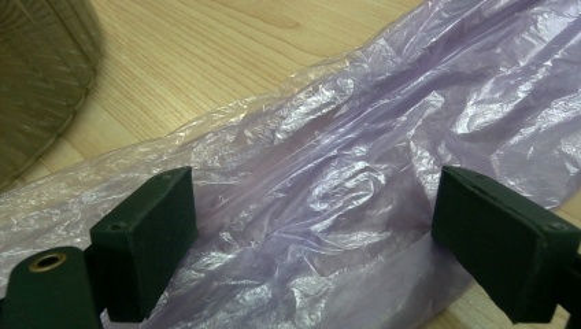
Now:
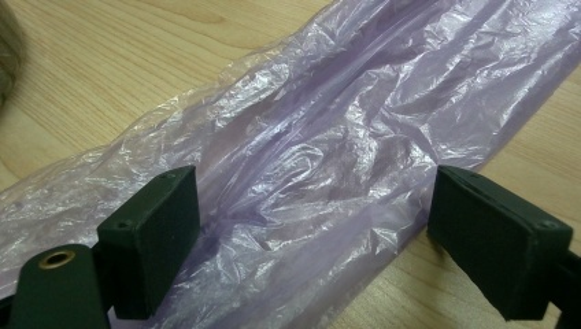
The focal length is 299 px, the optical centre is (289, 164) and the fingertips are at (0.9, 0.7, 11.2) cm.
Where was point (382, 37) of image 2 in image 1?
[452, 56]
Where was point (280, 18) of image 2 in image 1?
[357, 27]
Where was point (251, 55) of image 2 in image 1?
[315, 67]
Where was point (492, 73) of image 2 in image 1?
[569, 105]
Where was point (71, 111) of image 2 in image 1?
[150, 111]
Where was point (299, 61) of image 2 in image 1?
[364, 76]
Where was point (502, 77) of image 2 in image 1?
[579, 111]
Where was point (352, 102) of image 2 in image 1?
[417, 123]
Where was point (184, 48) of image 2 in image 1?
[260, 52]
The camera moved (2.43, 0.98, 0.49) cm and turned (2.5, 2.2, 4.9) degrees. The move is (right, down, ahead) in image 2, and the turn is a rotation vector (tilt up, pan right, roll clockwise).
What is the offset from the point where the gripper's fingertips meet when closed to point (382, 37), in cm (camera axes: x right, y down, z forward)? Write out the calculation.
In image 1: (452, 56)
Lens distortion: small
Corrected for the turn = (452, 56) rotated by (-2.5, -2.2, -4.9) degrees = (426, 60)
Parallax in x = 426 − 382 = 44 px
Pixels from centre = 426 − 289 = 137 px
Depth = (focal length × move right − pixels from centre × move ahead) ÷ parallax = (299 × 2.43 − 137 × 0.49) ÷ 44 = (726.57 − 67.13) ÷ 44 = 659.44 ÷ 44 = 15.0 cm
Right of the camera = (x − centre x) × depth ÷ focal length = (382 − 289) × 15.0 ÷ 299 = 4.7 cm
Down from the camera = (y − centre y) × depth ÷ focal length = (37 − 164) × 15.0 ÷ 299 = -6.4 cm
Offset = (right, down, depth) − fingertips = (4.7, -6.4, 15.0) − (0.9, 0.7, 11.2) = (3.8, -7.1, 3.8) cm
Would closing now pinch that exact spot? no
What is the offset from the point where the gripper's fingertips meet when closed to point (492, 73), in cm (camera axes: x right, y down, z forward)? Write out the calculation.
In image 1: (569, 105)
Lens distortion: small
Corrected for the turn = (569, 105) rotated by (-2.5, -2.2, -4.9) degrees = (541, 98)
Parallax in x = 541 − 492 = 49 px
Pixels from centre = 541 − 289 = 252 px
Depth = (focal length × move right − pixels from centre × move ahead) ÷ parallax = (299 × 2.43 − 252 × 0.49) ÷ 49 = (726.57 − 123.48) ÷ 49 = 603.09 ÷ 49 = 12.3 cm
Right of the camera = (x − centre x) × depth ÷ focal length = (492 − 289) × 12.3 ÷ 299 = 8.4 cm
Down from the camera = (y − centre y) × depth ÷ focal length = (73 − 164) × 12.3 ÷ 299 = -3.7 cm
Offset = (right, down, depth) − fingertips = (8.4, -3.7, 12.3) − (0.9, 0.7, 11.2) = (7.5, -4.4, 1.1) cm
Would closing now pinch that exact spot? no
